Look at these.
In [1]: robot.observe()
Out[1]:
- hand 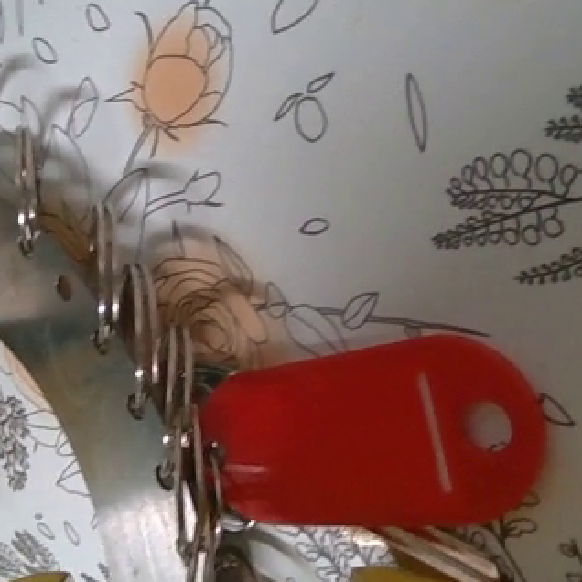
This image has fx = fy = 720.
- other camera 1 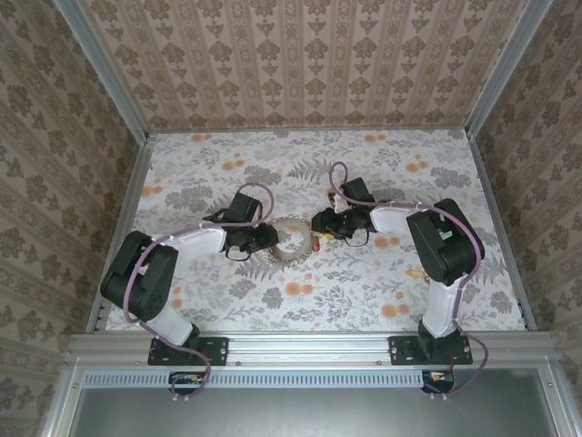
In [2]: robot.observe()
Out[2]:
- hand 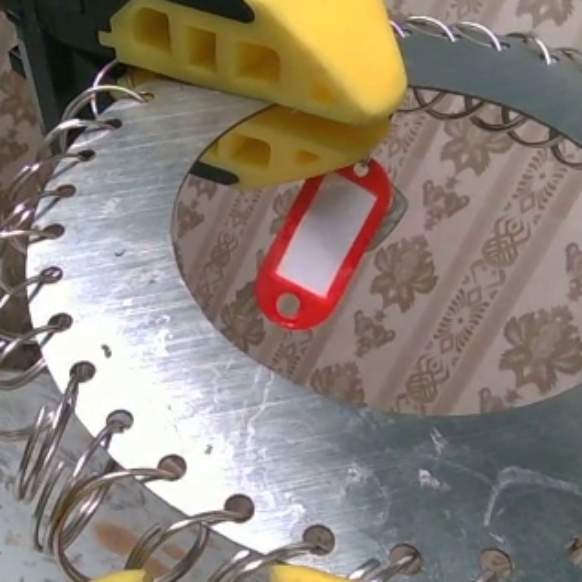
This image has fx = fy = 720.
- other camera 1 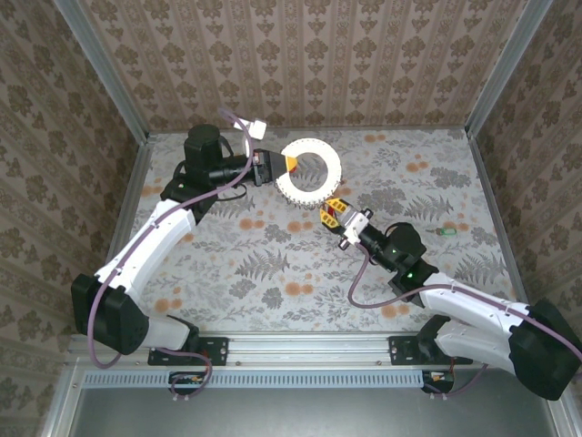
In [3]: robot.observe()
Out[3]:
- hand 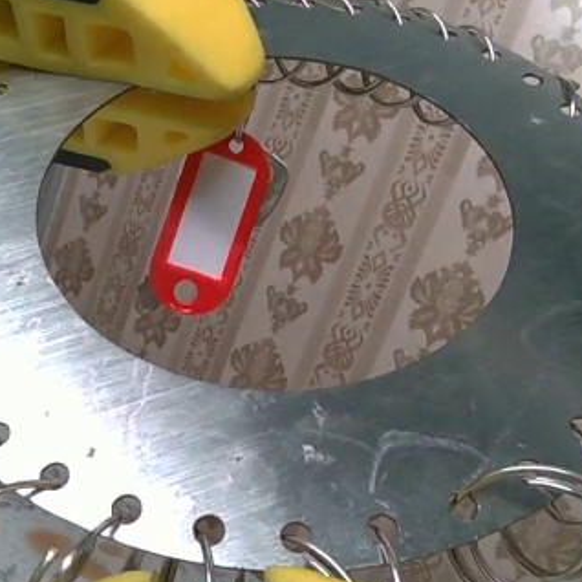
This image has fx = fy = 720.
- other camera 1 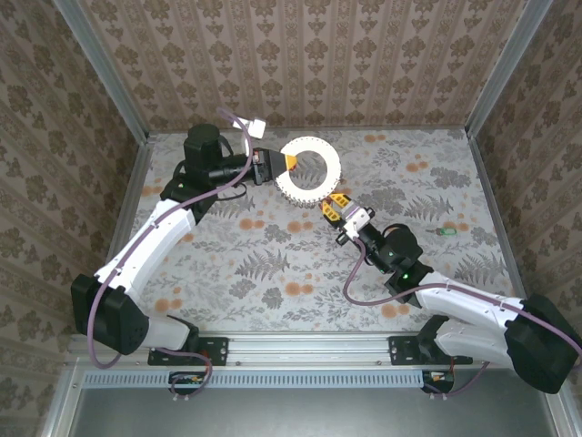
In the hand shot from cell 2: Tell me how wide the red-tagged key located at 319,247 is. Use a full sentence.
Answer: The red-tagged key located at 319,247 is roughly 2.1 cm across.
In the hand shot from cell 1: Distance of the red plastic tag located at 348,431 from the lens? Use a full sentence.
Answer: The range from the camera to the red plastic tag located at 348,431 is 8.8 cm.
